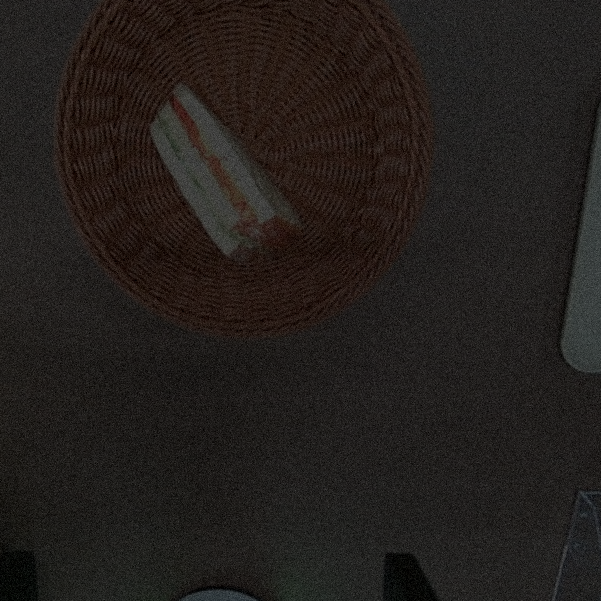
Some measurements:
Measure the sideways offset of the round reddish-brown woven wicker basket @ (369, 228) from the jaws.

right: 10.8 centimeters

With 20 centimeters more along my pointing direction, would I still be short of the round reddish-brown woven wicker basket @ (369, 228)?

yes

